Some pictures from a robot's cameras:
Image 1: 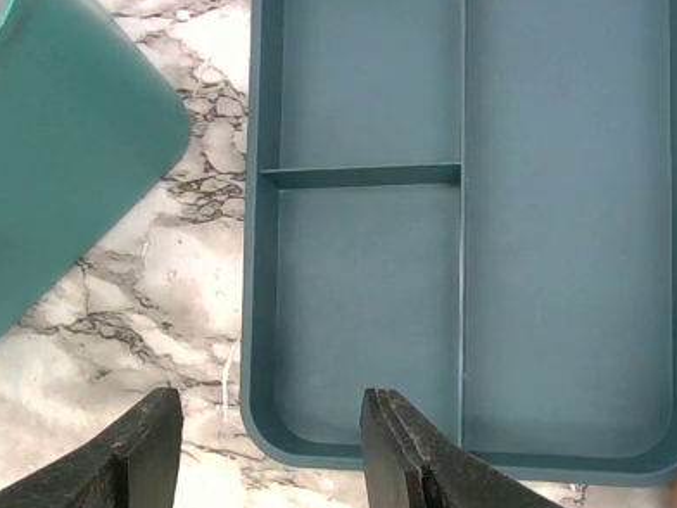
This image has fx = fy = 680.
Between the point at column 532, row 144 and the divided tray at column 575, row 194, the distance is 2.5 centimetres.
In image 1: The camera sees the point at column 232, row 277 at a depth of 27.8 centimetres.
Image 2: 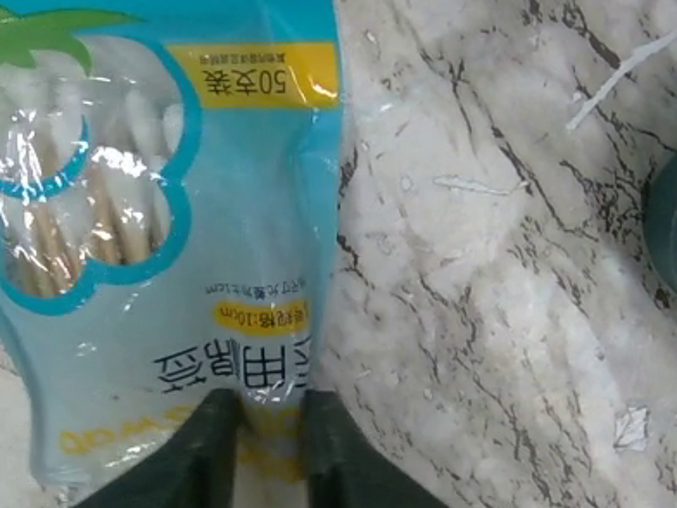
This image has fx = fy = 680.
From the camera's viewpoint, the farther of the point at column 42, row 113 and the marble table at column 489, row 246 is the marble table at column 489, row 246.
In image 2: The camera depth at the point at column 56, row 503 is 16.3 centimetres.
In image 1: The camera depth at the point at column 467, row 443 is 24.9 centimetres.
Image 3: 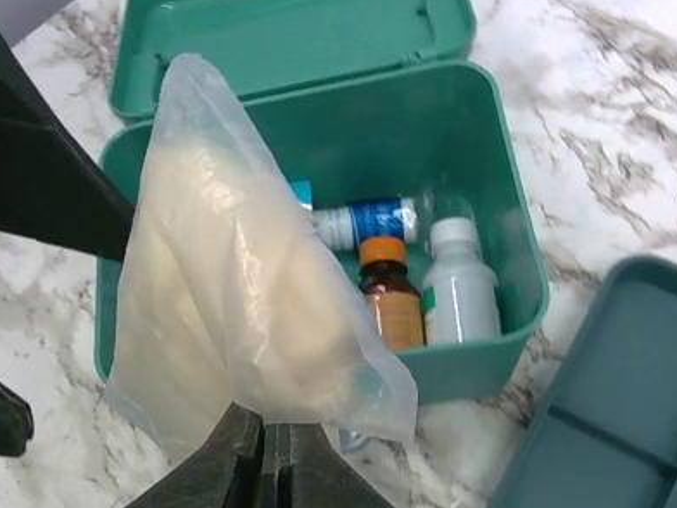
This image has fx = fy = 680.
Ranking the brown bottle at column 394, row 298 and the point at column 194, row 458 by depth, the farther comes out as the brown bottle at column 394, row 298.
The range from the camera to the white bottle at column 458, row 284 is 39.6 centimetres.
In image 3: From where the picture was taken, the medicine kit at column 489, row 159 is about 38.4 centimetres away.
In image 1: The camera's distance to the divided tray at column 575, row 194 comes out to 25.7 centimetres.
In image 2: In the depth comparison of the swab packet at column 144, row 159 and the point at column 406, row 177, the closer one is the swab packet at column 144, row 159.
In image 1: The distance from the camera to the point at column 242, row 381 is 24.2 centimetres.
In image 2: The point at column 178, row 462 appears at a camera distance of 9.6 centimetres.
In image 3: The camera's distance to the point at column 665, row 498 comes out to 36.9 centimetres.
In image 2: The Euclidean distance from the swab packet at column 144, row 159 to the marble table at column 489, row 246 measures 7.6 centimetres.
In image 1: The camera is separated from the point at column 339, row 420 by 26.0 centimetres.
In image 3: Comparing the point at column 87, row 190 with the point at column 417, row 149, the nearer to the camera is the point at column 87, row 190.
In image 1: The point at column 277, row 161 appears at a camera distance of 27.6 centimetres.
